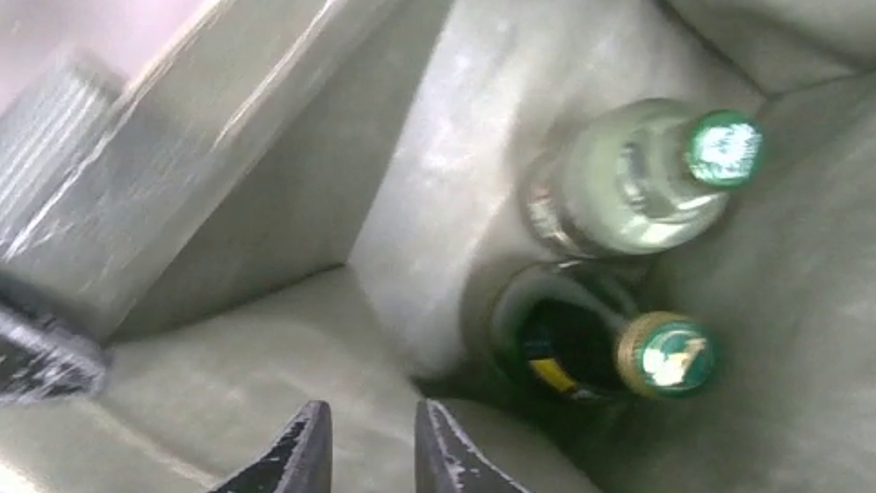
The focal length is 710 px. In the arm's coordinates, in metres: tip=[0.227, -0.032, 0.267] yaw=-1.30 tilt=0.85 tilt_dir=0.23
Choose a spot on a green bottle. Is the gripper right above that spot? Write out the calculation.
Green bottle: at (569, 335)
Where the gripper would land: (356, 343)
Error right in the picture ≈ 0.083 m
Error up in the picture ≈ 0.010 m
Picture right, in the arm's axes = (cos(yaw), sin(yaw)) = (cos(-1.30), sin(-1.30)) = (0.267, -0.964)
Picture up, in the arm's axes = (-sin(yaw), cos(yaw)) = (0.964, 0.267)
Move = error right × picture right + error up × picture up = 0.083 × (0.267, -0.964) + 0.010 × (0.964, 0.267) = (0.032, -0.077) m
New position = tip + move = (0.227, -0.032) + (0.032, -0.077) = (0.259, -0.109) m
Length of the move = √(0.032² + (-0.077)²) = 0.083 m
Lined up (within 0.02 m)? 0.083 ≥ 0.02, so no
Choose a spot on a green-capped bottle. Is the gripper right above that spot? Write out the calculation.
Green-capped bottle: at (638, 184)
Where the gripper would land: (356, 343)
Error right in the picture ≈ 0.108 m
Error up in the picture ≈ 0.070 m
Picture right, in the arm's axes = (cos(yaw), sin(yaw)) = (cos(-1.30), sin(-1.30)) = (0.267, -0.964)
Picture up, in the arm's axes = (-sin(yaw), cos(yaw)) = (0.964, 0.267)
Move = error right × picture right + error up × picture up = 0.108 × (0.267, -0.964) + 0.070 × (0.964, 0.267) = (0.096, -0.085) m
New position = tip + move = (0.227, -0.032) + (0.096, -0.085) = (0.323, -0.117) m
Length of the move = √(0.096² + (-0.085)²) = 0.128 m
Lined up (within 0.02 m)? 0.128 ≥ 0.02, so no
